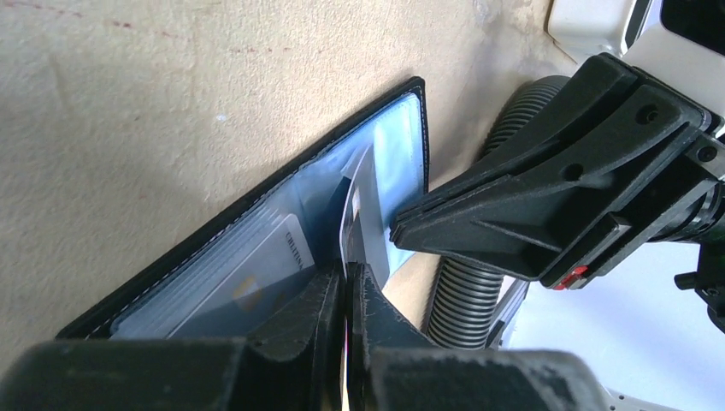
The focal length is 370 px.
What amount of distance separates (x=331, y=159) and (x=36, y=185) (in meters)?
0.087

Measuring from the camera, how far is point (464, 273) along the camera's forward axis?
269 mm

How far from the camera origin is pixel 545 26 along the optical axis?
1.072ft

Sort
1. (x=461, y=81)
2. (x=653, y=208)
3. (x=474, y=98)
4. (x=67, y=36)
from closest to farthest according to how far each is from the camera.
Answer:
(x=67, y=36) → (x=653, y=208) → (x=461, y=81) → (x=474, y=98)

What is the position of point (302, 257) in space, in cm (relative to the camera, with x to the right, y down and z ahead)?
(-2.5, 1.9, 14.1)

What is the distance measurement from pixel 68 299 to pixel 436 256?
0.226 m

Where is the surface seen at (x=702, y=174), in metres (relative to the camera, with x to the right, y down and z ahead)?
(0.134, -0.013, 0.146)

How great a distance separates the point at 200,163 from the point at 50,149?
3.3 centimetres

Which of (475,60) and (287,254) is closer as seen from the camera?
(287,254)

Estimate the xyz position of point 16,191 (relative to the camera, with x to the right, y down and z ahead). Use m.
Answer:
(-0.069, -0.003, 0.071)

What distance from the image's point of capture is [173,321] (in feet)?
0.337

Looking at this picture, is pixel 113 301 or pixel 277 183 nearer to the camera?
pixel 113 301

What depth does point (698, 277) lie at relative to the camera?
217 millimetres

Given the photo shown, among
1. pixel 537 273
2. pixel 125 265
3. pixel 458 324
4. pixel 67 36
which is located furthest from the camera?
pixel 458 324

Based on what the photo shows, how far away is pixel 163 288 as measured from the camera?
0.099 metres

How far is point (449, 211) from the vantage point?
17.0cm

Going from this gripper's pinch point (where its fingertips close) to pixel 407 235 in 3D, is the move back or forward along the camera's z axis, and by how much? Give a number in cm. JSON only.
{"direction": "forward", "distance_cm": 2.5}

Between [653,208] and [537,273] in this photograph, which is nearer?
[653,208]

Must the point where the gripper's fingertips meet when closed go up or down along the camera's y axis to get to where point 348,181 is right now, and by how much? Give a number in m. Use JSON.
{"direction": "up", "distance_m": 0.035}

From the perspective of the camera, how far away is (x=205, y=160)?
102mm

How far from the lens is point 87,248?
0.084 meters

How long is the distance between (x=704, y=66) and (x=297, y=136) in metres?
0.168

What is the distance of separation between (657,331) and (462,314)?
601mm

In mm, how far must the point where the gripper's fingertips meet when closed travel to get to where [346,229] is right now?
16

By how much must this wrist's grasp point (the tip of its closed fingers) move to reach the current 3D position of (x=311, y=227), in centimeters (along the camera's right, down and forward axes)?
(-1.4, -1.7, -0.7)

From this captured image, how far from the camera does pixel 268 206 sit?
12.2cm
